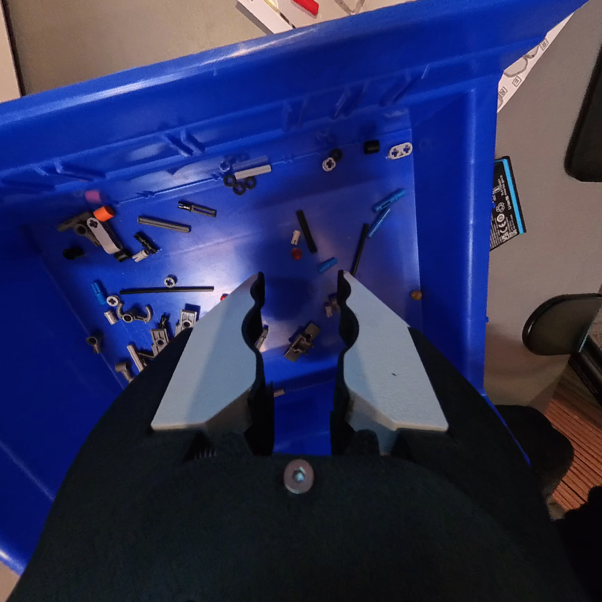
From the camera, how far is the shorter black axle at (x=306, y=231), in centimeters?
About 17.9 centimeters from the camera.

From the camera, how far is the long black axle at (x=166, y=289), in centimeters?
About 18.2 centimeters from the camera.

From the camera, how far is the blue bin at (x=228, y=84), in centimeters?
About 7.5 centimeters from the camera.

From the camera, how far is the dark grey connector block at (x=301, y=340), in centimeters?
About 20.9 centimeters from the camera.

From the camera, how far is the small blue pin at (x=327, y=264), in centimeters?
About 18.9 centimeters from the camera.

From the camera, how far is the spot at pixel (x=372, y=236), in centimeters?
About 19.0 centimeters from the camera.

